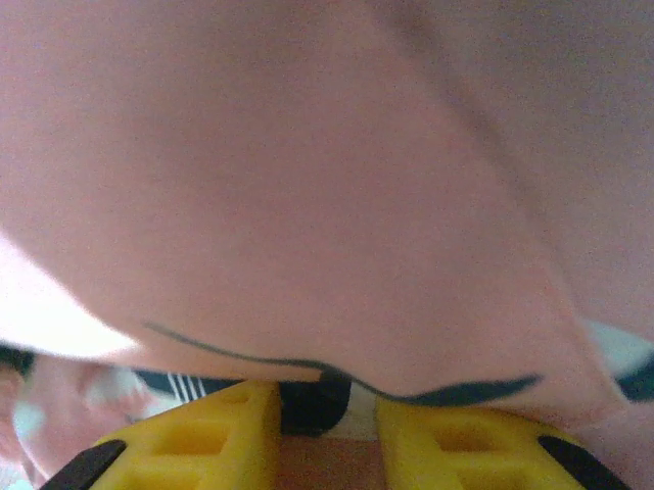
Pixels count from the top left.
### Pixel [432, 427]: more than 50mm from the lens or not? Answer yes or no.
Yes

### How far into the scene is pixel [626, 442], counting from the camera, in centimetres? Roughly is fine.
It's about 7cm away.

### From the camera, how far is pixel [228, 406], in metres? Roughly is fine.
Approximately 0.08m.

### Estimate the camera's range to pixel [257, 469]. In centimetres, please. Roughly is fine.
Close to 7cm.

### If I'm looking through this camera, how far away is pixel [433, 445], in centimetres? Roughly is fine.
Close to 6cm.

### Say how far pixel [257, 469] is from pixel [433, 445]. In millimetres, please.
Looks like 29mm.

